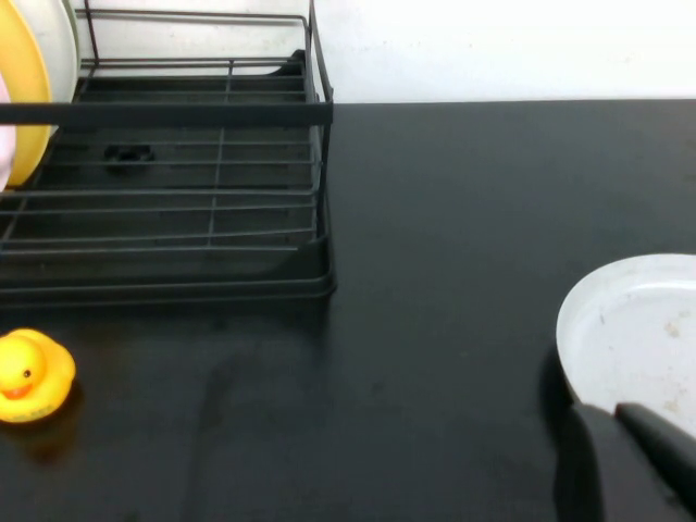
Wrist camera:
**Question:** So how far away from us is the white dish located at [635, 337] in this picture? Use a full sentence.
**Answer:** The distance between the lens and the white dish located at [635, 337] is 42.3 cm.

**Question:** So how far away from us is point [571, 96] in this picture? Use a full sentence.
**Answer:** The distance between the lens and point [571, 96] is 74.4 cm.

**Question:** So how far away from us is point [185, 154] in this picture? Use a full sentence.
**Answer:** The distance between the lens and point [185, 154] is 56.3 cm.

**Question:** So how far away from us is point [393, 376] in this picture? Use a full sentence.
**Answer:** The distance between the lens and point [393, 376] is 39.7 cm.

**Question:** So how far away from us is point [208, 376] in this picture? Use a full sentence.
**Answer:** The distance between the lens and point [208, 376] is 38.7 cm.

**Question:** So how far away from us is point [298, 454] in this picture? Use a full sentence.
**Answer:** The distance between the lens and point [298, 454] is 35.3 cm.

